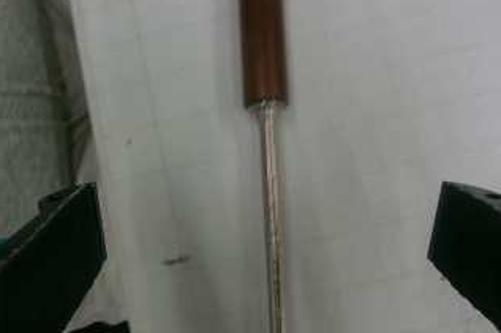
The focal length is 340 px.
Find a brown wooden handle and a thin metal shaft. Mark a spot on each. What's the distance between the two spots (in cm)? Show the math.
Brown wooden handle: at (263, 38), depth ~ 12.3 cm
Thin metal shaft: at (267, 109), depth ~ 12.3 cm
Difference in the image plane ~ 2.6 cm
Depth difference = 12.3 - 12.3 = 0.0 cm
Total distance = sqrt(difference in the image plane**2 + depth difference**2) = sqrt(2.6**2 + 0.0**2) = 2.6 cm
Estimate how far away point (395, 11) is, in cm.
13.6
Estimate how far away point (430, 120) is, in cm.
13.0
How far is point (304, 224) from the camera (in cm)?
13.0
